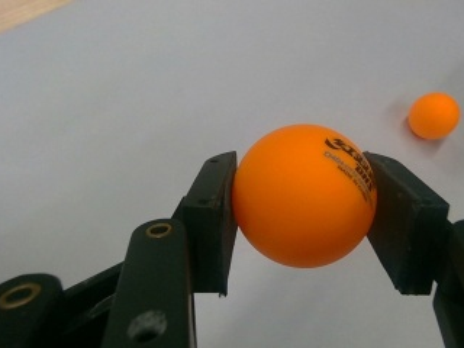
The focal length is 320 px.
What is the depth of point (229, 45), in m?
0.290
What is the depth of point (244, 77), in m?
0.277
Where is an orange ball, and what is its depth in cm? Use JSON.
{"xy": [434, 112], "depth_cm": 25.9}
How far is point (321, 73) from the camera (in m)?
0.297
